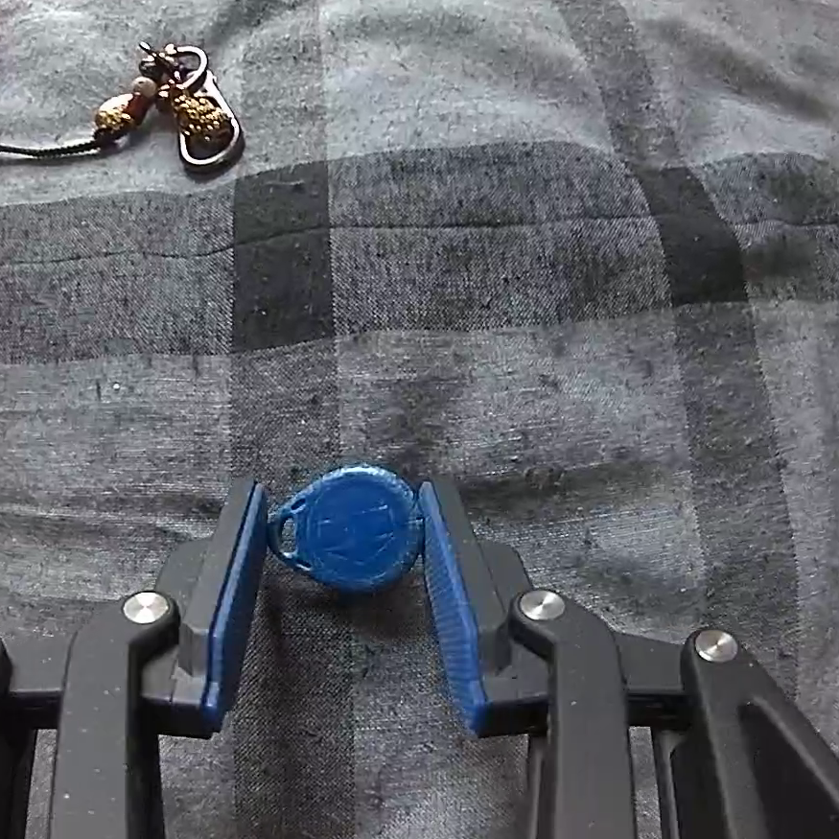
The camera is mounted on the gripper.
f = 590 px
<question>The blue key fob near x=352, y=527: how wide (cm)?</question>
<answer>2.9cm</answer>
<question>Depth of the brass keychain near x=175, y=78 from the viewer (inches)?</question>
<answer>7.0in</answer>
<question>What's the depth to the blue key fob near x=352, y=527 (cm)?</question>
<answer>11.4cm</answer>
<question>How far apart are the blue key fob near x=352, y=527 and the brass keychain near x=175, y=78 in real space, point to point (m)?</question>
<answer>0.152m</answer>
